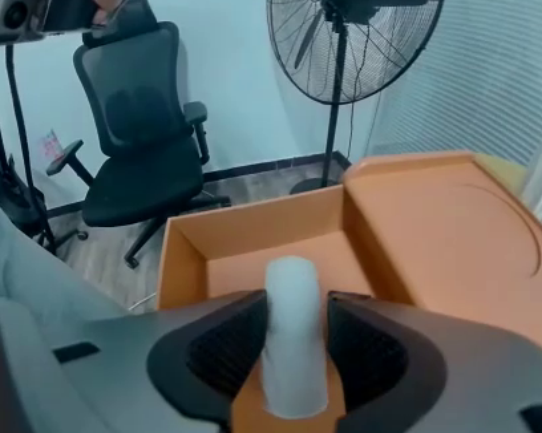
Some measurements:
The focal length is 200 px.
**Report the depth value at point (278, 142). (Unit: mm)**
Maybe 1335 mm.

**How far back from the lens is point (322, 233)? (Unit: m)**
The depth is 0.161 m.

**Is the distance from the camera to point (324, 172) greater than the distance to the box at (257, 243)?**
Yes

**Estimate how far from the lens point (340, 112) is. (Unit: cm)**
Somewhere near 115.8 cm.

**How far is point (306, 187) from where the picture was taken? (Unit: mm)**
I'd say 1283 mm.

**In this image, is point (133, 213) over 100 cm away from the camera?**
No

